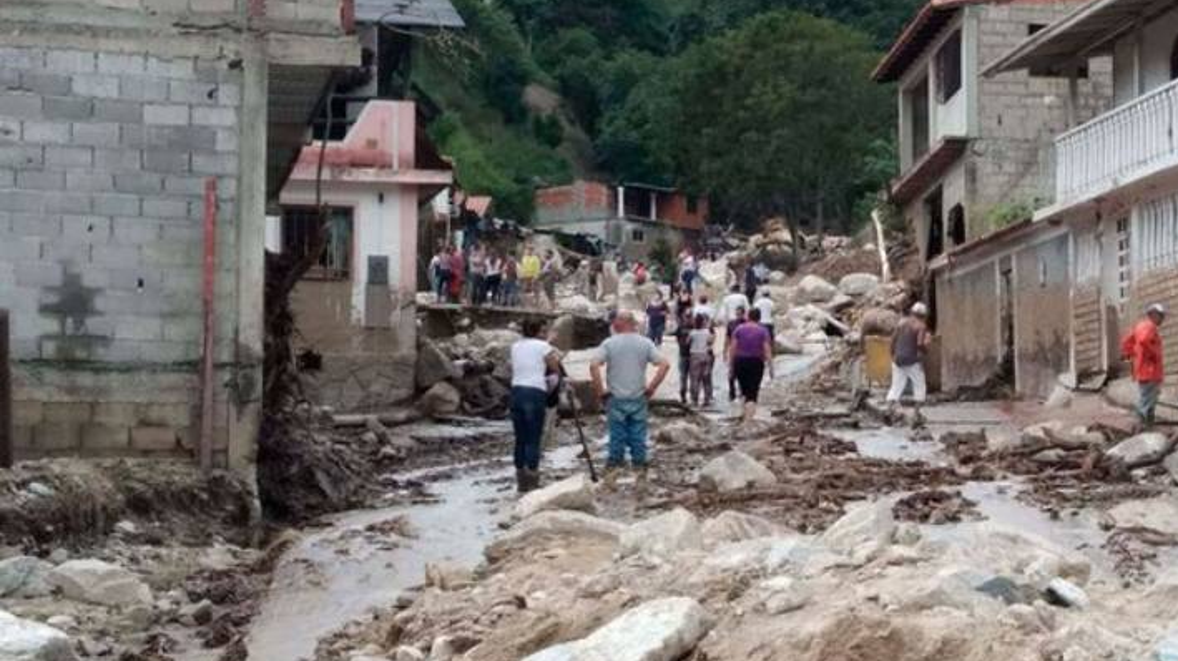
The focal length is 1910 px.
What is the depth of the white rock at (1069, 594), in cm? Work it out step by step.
Edge pixels: (1048, 581), (1085, 605)
Real span ≈ 19.6 cm
Span in the image = √((1085 - 1048)² + (605 - 581)²) = 44 px
Depth = focal length · real span / span in the image = 1910 · 19.6 / 44 = 850.8 cm
